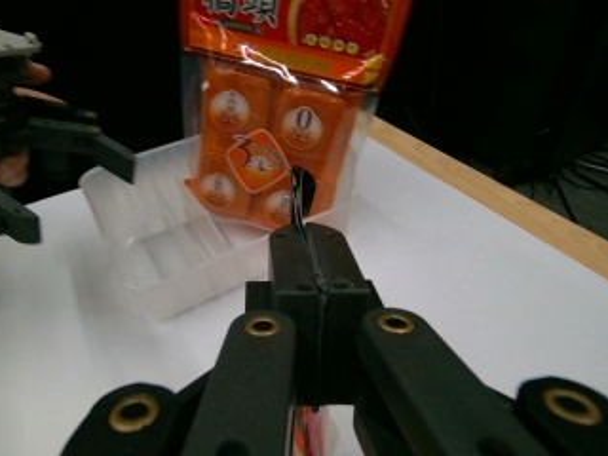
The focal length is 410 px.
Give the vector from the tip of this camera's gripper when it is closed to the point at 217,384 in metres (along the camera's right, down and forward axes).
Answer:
(-0.011, 0.015, -0.057)

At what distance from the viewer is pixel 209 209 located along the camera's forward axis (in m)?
0.413

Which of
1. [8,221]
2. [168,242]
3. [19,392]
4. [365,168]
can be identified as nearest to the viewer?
[8,221]

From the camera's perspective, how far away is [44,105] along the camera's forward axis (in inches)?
11.35

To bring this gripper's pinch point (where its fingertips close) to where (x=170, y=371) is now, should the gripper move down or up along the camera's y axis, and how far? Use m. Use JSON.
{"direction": "down", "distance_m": 0.105}

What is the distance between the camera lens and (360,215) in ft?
1.499

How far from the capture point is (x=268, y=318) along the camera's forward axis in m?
0.072

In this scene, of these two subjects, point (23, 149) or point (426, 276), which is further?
point (426, 276)

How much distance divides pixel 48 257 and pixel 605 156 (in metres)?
2.054

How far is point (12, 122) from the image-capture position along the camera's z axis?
0.871 ft

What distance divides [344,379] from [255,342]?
0.026 m

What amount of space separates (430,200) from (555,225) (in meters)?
0.129

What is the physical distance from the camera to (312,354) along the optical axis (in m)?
0.081

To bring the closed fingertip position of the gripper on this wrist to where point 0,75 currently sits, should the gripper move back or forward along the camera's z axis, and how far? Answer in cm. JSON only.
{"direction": "forward", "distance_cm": 13.5}

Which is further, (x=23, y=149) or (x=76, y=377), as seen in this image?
(x=76, y=377)

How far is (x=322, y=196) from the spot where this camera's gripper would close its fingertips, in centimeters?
29.0

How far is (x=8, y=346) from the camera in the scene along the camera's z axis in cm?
33.2

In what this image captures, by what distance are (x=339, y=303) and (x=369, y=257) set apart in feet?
1.085

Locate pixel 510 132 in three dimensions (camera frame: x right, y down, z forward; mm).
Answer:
(741, -348, 1560)

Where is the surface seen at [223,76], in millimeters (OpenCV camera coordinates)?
(-72, -134, 362)

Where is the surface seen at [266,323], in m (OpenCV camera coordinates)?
(-0.007, 0.017, 0.072)

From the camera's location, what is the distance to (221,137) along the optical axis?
38.4 cm

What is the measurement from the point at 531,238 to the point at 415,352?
1.337 feet

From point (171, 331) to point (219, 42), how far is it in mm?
253

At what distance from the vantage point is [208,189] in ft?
1.325

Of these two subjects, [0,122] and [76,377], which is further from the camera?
[76,377]

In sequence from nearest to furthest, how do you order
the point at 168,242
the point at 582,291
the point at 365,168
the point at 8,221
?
the point at 8,221, the point at 582,291, the point at 168,242, the point at 365,168
